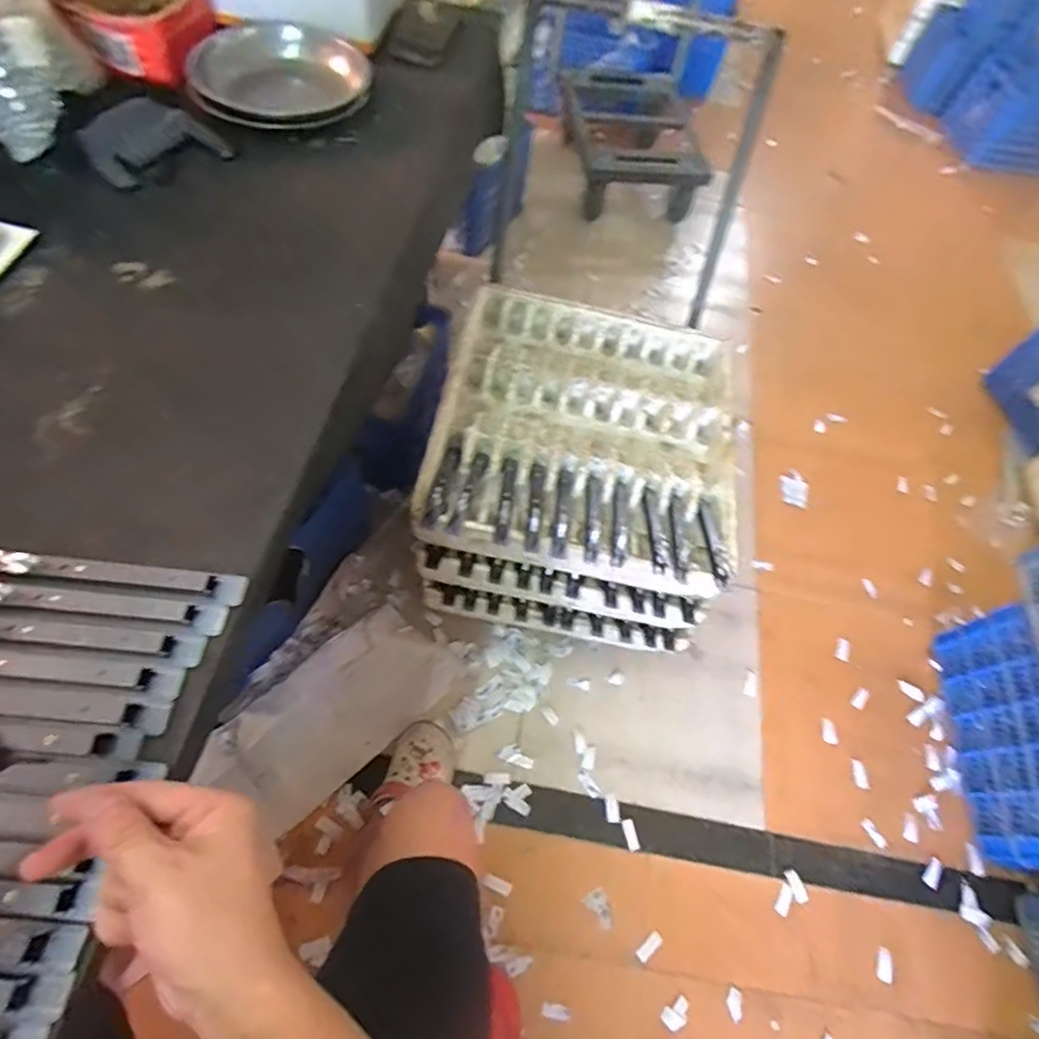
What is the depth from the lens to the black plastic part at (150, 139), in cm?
67.8
